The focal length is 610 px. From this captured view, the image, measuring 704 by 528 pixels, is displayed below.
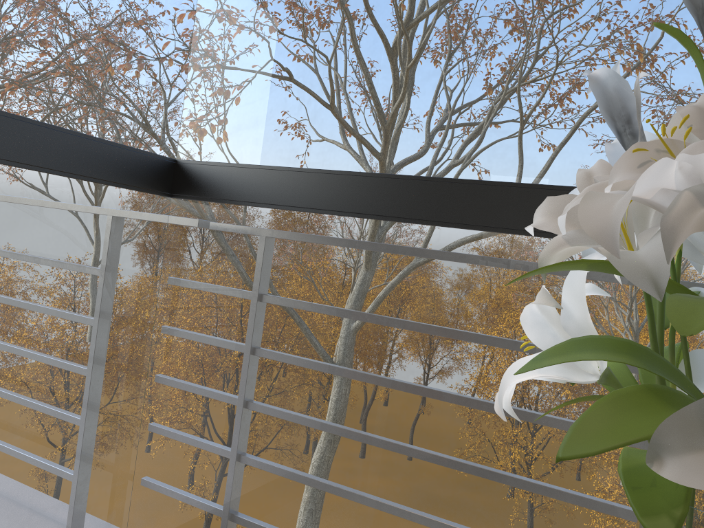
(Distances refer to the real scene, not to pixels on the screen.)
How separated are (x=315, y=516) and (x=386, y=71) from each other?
1218cm

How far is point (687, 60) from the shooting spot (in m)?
2.83

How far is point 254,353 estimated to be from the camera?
6.16 meters

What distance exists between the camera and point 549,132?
324cm

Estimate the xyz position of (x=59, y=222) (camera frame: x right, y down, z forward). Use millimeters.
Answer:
(-1740, -211, 3626)

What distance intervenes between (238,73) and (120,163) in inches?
113

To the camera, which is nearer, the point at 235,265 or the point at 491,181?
the point at 491,181

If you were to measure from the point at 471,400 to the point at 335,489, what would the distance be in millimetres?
1432

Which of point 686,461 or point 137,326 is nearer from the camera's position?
point 686,461

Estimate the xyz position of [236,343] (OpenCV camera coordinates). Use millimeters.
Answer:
(-1146, 851, 6068)

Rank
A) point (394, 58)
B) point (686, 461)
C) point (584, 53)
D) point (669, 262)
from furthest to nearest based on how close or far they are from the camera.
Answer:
point (394, 58) → point (584, 53) → point (669, 262) → point (686, 461)

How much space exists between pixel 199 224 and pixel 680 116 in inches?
243

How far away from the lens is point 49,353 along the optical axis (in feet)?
155

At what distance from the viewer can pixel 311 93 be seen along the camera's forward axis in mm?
11568

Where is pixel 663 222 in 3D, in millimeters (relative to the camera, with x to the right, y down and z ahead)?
(221, -25, 433)

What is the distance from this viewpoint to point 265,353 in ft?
19.9

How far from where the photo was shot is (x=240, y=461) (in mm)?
5772

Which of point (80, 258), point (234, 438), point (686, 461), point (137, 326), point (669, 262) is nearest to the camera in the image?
point (686, 461)

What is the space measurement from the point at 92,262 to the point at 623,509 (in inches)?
1166

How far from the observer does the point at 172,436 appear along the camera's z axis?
5938mm

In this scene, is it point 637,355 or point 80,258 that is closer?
point 637,355

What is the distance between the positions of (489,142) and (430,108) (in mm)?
13197

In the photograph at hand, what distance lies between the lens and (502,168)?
3.29m
